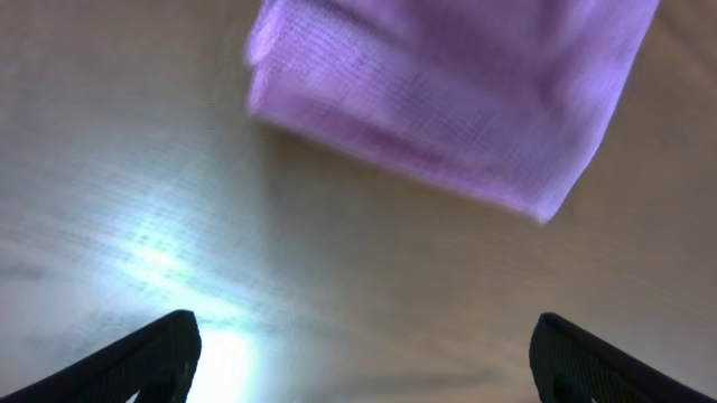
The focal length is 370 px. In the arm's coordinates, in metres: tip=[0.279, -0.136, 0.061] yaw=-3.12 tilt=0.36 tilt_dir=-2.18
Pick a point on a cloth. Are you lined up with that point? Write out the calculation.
Cloth: at (462, 90)
Spot straight below the gripper: (324, 250)
Offset right in the picture ≈ 0.048 m
Offset up in the picture ≈ 0.068 m
Picture right, in the arm's axes = (cos(yaw), sin(yaw)) = (cos(-3.12), sin(-3.12)) = (-1.000, -0.022)
Picture up, in the arm's axes = (-sin(yaw), cos(yaw)) = (0.022, -1.000)
Move = offset right × picture right + offset up × picture up = 0.048 × (-1.000, -0.022) + 0.068 × (0.022, -1.000) = (-0.047, -0.069) m
Goal = tip + move = (0.279, -0.136) + (-0.047, -0.069) = (0.232, -0.205) m
Distance to move = √((-0.047)² + (-0.069)²) = 0.083 m
Lined up (within 0.02 m)? 0.083 ≥ 0.02, so no
